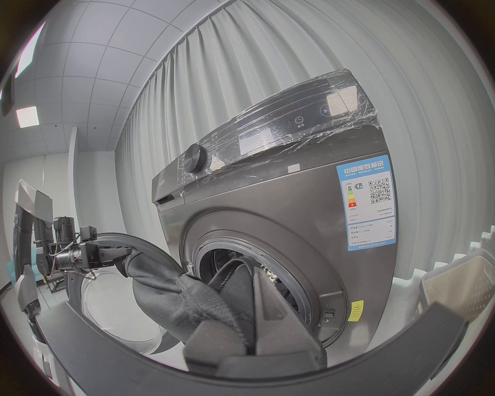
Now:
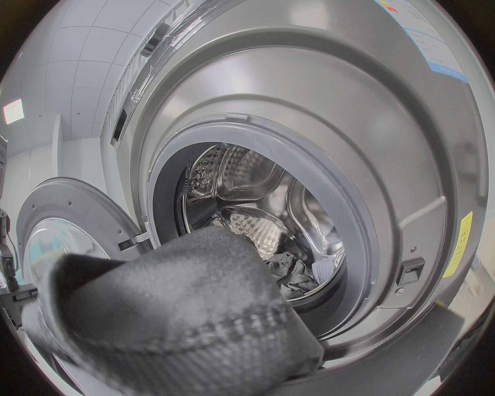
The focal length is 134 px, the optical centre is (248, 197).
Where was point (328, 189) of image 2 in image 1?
[288, 283]
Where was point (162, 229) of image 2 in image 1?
[203, 272]
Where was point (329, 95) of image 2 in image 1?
[293, 255]
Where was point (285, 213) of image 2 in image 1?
hidden
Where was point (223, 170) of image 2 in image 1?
hidden
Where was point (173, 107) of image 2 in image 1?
[219, 223]
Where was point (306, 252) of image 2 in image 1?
hidden
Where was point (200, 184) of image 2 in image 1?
hidden
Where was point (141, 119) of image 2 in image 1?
[192, 214]
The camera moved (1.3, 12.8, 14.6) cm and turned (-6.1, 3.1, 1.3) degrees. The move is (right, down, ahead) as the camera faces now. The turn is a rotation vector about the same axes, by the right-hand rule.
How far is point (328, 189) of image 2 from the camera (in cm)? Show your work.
Same point in image 1: (288, 283)
Lens distortion: too large to triangulate
Depth ≈ 7.4 cm
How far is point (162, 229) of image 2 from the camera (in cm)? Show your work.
Same point in image 1: (203, 272)
Lens distortion: too large to triangulate
Depth ≈ 22.4 cm
